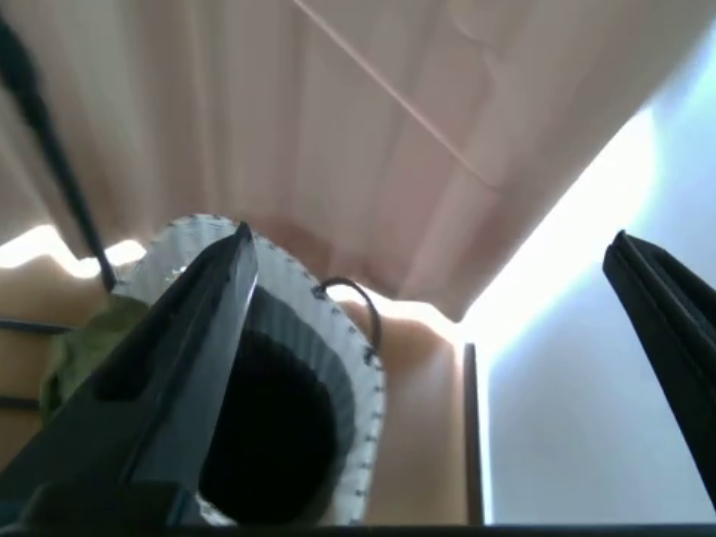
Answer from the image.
1. In this photo, does pixel (20, 255) lie less than 680 mm from the point the shot was taken from?
no
2. What's the camera depth reading for pixel (631, 36) (millimetres)? Roughly is fine.
619 mm
3. Distance of pixel (428, 316) from the lens (millimetres)? Roughly is fine.
1290 mm
4. Between pixel (601, 70) and pixel (428, 316), how far is it (millimetres)? Roughly is fine.
766 mm
5. Measure how far pixel (434, 449) and pixel (528, 498) are from each other. Answer in millimetres. Roughly is fine.
307 mm
6. what's the real distance pixel (20, 255) to pixel (631, 36)
Answer in millimetres. Roughly is fine.
1316 mm
7. So how far away from us is pixel (601, 70) in this picture (millimetres)? Roughly is fine.
667 mm
